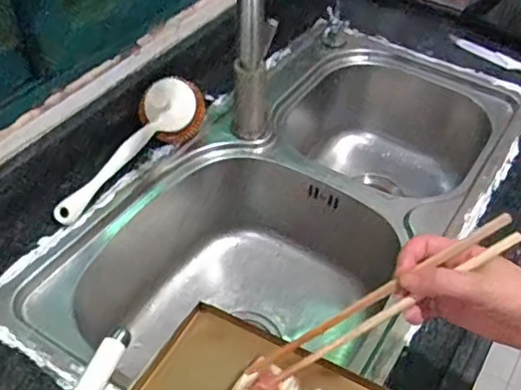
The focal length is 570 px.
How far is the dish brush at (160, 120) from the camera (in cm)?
71.2
